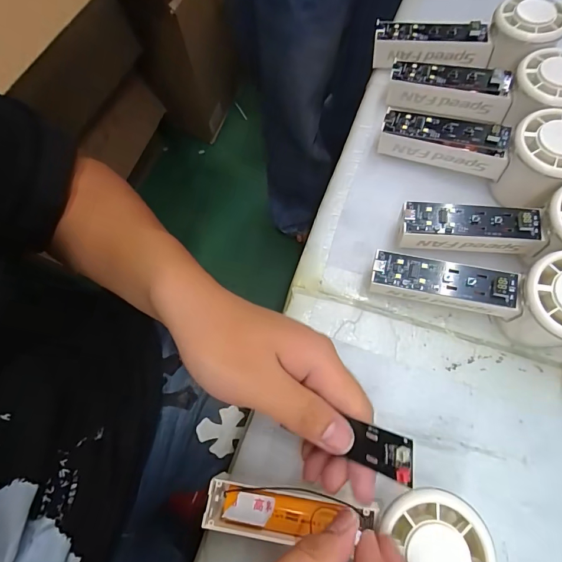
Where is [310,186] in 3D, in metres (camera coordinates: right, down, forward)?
(0.071, -0.222, 0.888)

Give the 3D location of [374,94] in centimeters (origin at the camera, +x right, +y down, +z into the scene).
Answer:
(8.7, -17.3, 34.6)

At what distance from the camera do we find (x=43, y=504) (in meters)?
0.341

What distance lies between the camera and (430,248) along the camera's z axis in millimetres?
285

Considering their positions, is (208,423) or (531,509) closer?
(531,509)

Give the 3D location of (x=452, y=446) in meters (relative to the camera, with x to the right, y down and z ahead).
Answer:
(0.117, 0.113, 0.254)

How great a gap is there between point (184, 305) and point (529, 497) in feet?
0.836

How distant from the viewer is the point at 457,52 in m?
0.317

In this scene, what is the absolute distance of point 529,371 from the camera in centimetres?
26.4

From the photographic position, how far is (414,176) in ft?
1.022

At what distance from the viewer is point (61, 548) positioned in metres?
0.338

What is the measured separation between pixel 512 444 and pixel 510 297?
10.2 cm

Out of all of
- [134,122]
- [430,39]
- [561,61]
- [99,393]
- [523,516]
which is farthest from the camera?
[134,122]

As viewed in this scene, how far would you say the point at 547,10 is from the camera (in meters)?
0.286

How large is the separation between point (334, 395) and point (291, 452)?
3.21 inches

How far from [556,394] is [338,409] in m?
0.178

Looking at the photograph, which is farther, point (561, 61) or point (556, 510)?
point (561, 61)

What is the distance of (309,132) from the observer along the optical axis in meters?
0.658

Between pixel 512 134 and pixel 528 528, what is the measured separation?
10.63 inches

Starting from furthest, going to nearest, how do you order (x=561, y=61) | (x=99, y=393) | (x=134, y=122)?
1. (x=134, y=122)
2. (x=99, y=393)
3. (x=561, y=61)

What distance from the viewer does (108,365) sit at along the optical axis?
412 millimetres

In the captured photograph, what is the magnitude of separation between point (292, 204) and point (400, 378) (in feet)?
2.529

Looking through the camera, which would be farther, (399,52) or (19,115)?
(399,52)
